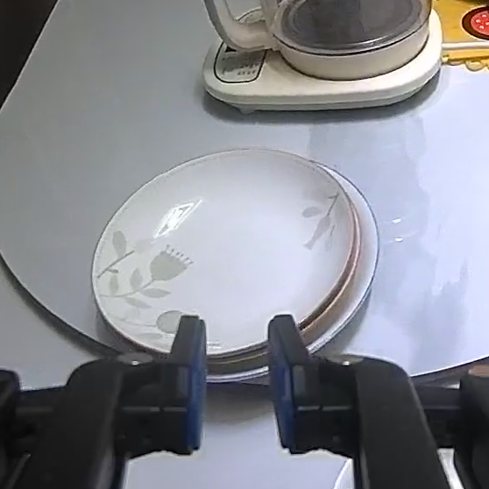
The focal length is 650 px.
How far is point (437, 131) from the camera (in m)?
0.533
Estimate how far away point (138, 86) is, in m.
0.709
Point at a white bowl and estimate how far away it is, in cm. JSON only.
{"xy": [232, 239], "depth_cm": 46.4}
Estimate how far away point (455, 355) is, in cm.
38.0
